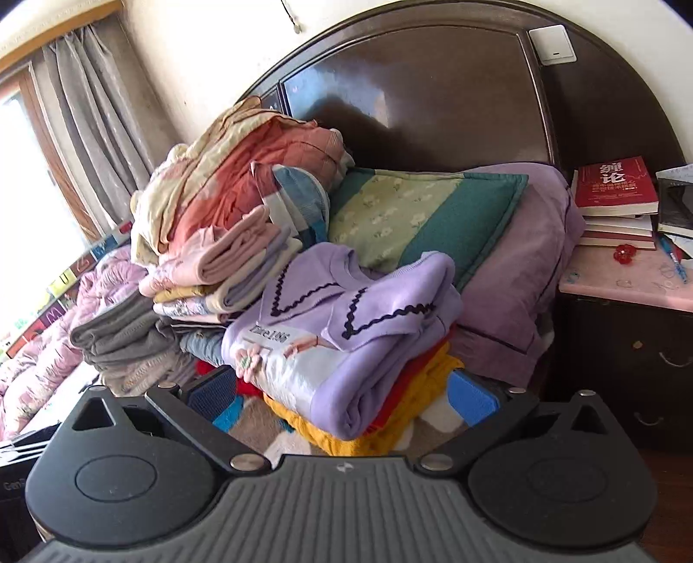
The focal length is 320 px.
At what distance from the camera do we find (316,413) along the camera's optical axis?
0.757 ft

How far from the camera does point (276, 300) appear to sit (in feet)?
1.28

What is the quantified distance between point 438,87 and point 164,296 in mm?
650

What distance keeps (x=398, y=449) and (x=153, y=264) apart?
37.70 inches

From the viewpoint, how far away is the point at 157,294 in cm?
44.6

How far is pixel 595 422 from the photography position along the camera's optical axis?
0.06 meters

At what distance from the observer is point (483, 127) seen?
532mm

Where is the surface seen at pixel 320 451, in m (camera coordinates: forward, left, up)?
(0.342, 0.025, -0.184)

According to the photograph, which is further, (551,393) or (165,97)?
(165,97)

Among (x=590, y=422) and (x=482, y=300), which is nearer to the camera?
(x=590, y=422)

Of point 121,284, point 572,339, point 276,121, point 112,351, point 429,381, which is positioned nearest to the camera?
point 429,381

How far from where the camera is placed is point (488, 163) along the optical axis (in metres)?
0.56

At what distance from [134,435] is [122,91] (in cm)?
218.7

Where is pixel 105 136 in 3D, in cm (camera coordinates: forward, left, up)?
(135.0, 139.4, 92.2)

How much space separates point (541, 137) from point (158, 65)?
198.0 centimetres

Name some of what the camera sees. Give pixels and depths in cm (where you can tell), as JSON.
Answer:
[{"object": "green floral pillow", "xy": [425, 212], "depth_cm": 47.7}, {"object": "yellow knit sweater", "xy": [394, 418], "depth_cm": 30.6}, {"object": "nightstand", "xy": [628, 282]}, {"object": "folded lilac sweatshirt", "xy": [347, 334], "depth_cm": 27.6}]

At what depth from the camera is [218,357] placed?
410 millimetres

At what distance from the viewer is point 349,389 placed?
9.02 inches
